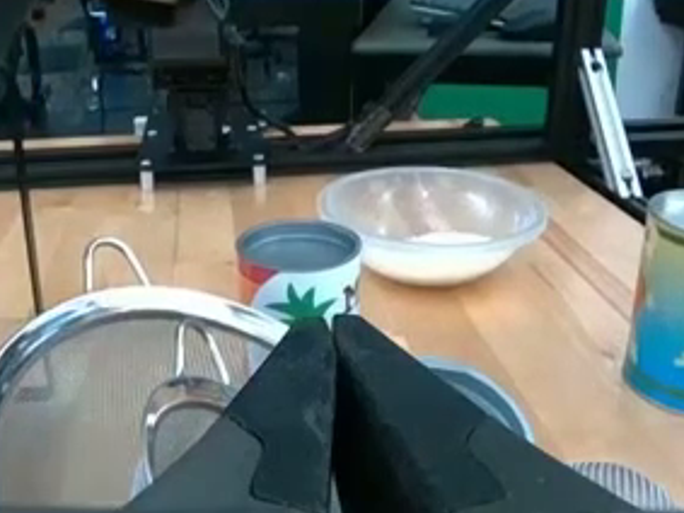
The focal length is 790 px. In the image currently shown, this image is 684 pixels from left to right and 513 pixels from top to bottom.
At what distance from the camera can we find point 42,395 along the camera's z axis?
0.27 m

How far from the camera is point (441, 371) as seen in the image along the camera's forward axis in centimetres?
32.3

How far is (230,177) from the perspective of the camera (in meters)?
0.76

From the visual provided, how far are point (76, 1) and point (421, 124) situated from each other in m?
0.59

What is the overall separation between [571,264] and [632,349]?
16.0 centimetres

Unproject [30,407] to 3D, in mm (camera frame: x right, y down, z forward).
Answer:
(-106, 51, 259)

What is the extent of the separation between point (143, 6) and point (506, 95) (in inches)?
33.67

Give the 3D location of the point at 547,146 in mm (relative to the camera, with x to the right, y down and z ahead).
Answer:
(207, -114, 822)

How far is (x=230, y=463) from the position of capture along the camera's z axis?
0.07m

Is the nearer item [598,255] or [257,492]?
[257,492]

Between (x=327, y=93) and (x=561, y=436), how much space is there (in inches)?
33.12

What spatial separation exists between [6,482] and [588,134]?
0.68m

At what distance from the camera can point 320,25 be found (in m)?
1.12

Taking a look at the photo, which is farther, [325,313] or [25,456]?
[325,313]

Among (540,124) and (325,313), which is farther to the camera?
(540,124)

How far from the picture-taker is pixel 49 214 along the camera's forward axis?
66.7 cm

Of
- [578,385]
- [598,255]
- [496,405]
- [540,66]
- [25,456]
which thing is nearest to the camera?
[25,456]

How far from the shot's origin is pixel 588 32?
77.4 cm

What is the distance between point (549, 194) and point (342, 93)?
50.1 centimetres

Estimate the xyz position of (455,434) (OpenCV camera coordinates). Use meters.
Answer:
(0.010, 0.016, 0.073)

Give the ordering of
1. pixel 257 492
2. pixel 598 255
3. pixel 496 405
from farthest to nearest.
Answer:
pixel 598 255 > pixel 496 405 > pixel 257 492

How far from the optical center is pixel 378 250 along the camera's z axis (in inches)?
20.74

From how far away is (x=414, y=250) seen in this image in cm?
51.6
